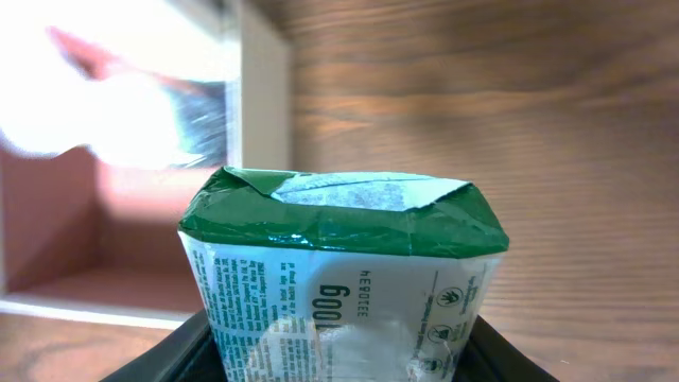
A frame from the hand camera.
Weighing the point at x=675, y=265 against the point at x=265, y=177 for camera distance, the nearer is the point at x=265, y=177.
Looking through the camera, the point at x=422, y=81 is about 253 mm away.
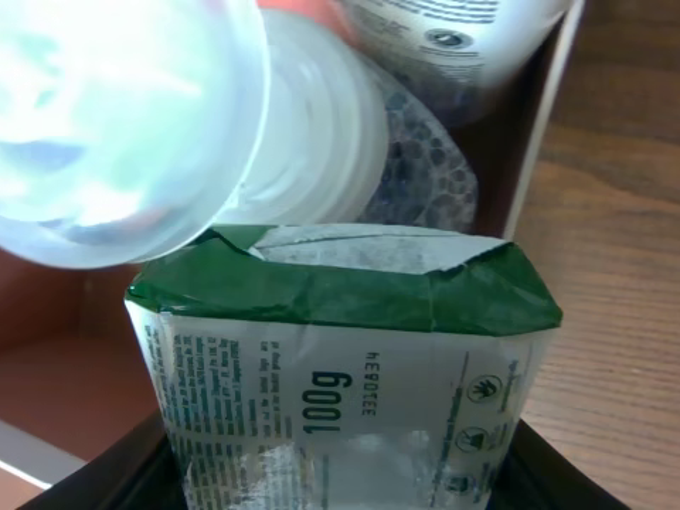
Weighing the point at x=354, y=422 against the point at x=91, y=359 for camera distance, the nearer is the point at x=354, y=422.
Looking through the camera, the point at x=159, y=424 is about 70 mm away.
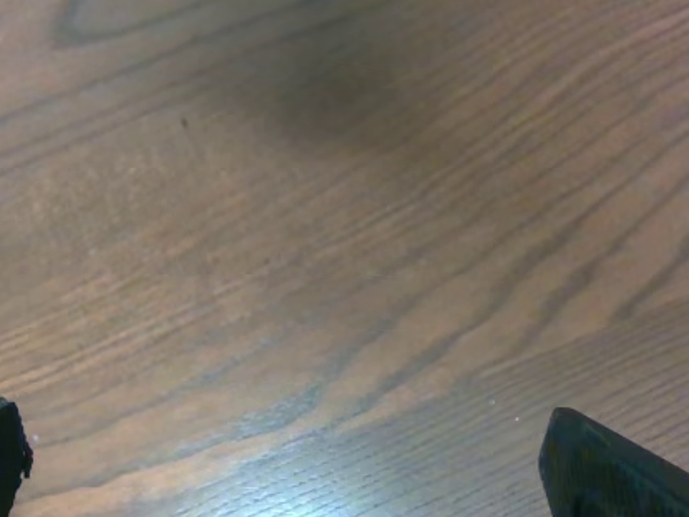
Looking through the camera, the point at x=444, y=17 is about 283 mm away.
